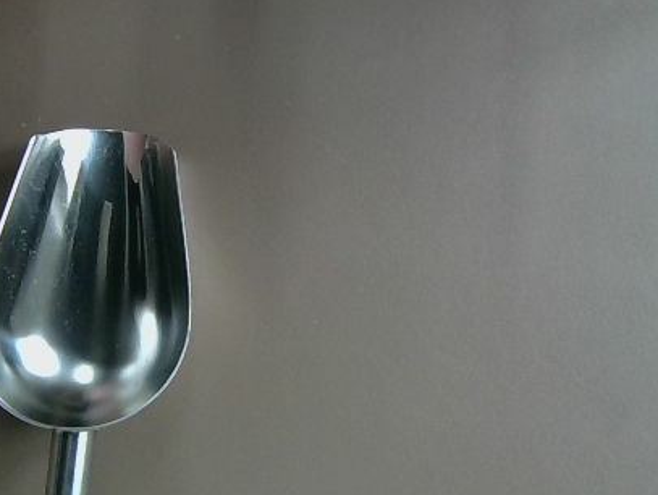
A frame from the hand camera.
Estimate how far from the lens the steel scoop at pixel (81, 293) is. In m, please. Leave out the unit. 0.352
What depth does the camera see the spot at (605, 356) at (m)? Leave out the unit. 0.393
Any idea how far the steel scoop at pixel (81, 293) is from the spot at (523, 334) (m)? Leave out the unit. 0.223
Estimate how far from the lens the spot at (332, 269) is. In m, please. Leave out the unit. 0.385
